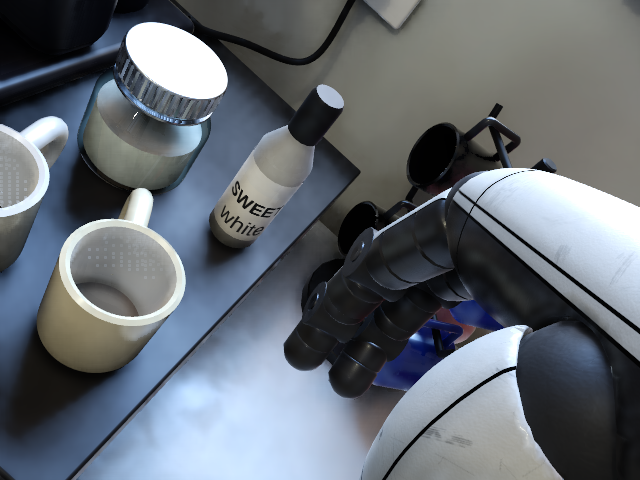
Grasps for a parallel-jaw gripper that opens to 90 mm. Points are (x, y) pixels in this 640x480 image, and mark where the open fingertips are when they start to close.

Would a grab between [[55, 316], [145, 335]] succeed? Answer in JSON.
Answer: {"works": false, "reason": "too_narrow"}

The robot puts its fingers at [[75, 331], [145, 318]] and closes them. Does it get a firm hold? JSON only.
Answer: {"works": false, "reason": "too_narrow"}

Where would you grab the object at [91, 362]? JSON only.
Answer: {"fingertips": [[24, 265], [179, 342]]}

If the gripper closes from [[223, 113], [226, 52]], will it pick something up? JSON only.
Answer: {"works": false, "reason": "misses"}

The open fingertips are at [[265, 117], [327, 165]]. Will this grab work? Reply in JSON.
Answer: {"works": true}

